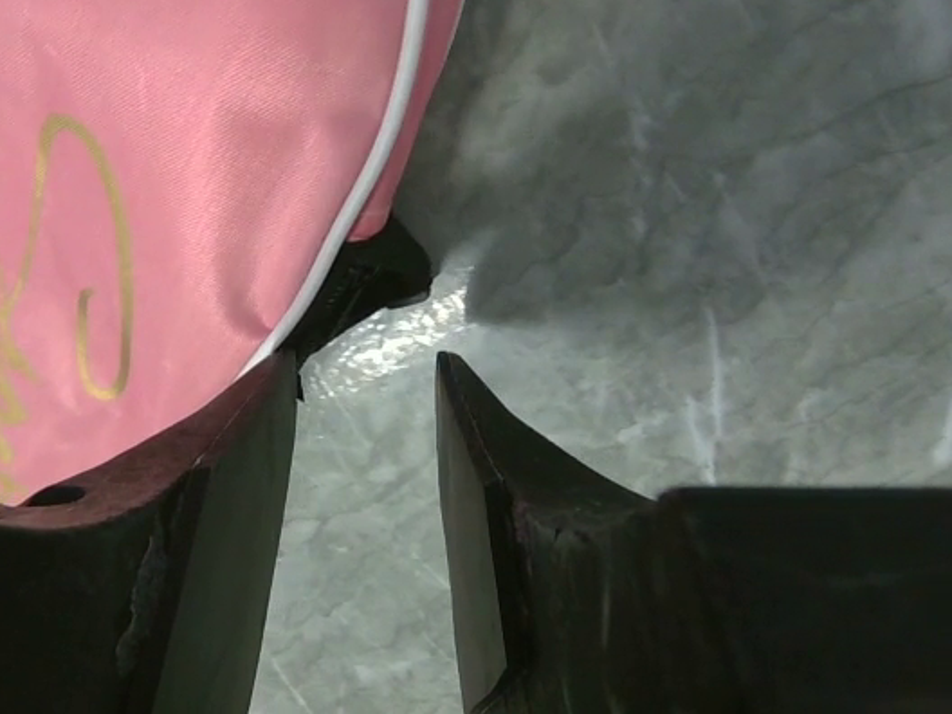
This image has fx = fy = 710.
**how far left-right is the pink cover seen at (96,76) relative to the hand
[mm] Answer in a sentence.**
The left-right offset of the pink cover seen at (96,76) with respect to the end effector is 57 millimetres left.

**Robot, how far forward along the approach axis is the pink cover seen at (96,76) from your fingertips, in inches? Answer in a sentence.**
In the pointing direction, the distance still to close between the jaws and the pink cover seen at (96,76) is 1.8 inches.

